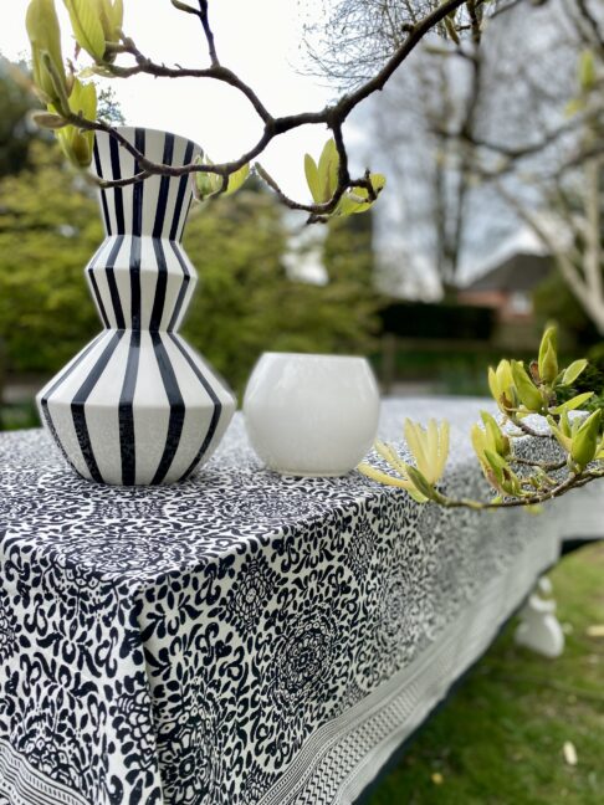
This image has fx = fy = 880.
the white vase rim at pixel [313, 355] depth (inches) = 29
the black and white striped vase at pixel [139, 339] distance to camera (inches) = 28
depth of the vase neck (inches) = 28
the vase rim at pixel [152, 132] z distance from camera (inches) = 27
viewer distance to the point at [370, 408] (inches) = 29
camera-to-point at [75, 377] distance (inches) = 27
